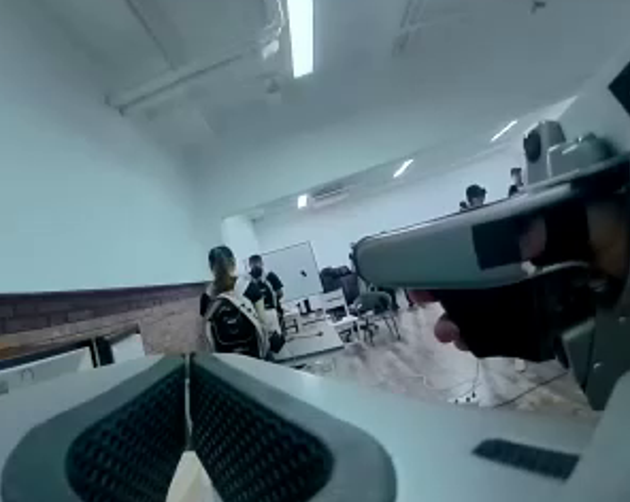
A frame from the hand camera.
Work out how far the spot at (67, 271) is from the spot at (424, 177). Report lengths in feet. 17.4ft
I need to know which of the spot at (424, 177) and the spot at (328, 103) is farther from the camera. the spot at (424, 177)
how far is the spot at (243, 292) from the spot at (109, 156) in real life
Report lengths in feet. 3.9ft
